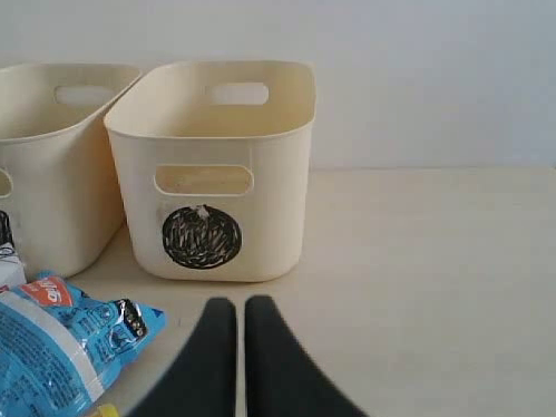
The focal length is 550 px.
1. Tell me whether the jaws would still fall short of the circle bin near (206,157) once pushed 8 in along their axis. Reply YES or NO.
YES
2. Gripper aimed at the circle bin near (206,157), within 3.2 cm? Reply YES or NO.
NO
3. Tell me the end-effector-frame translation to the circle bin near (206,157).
left 1.0 in, then down 2.1 in, then forward 11.8 in
